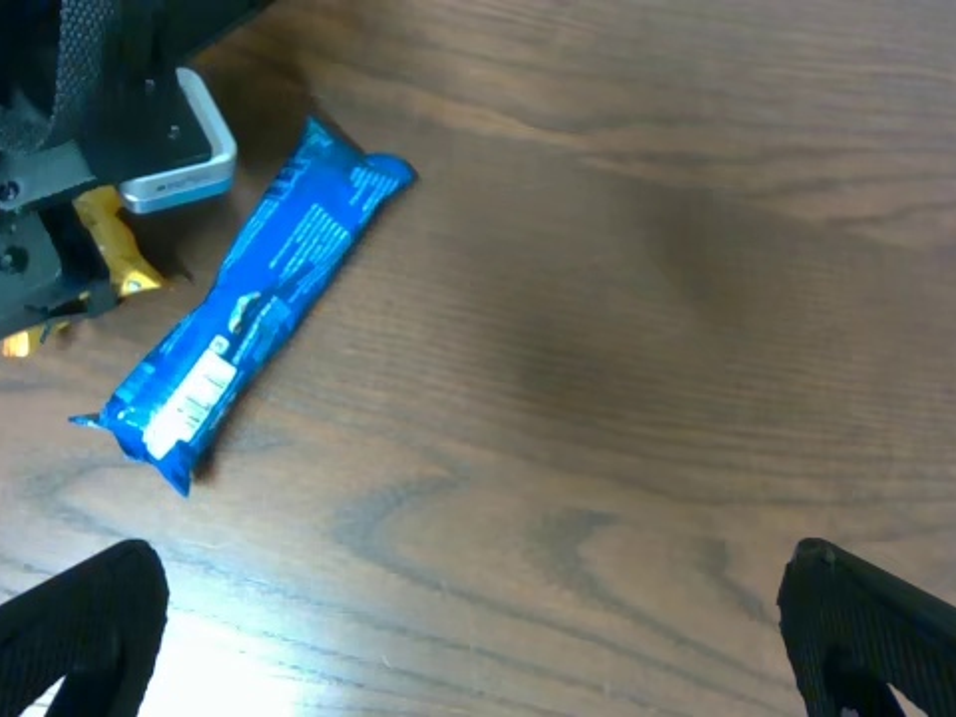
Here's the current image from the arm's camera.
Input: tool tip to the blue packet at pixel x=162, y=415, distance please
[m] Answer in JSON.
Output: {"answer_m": 0.214}
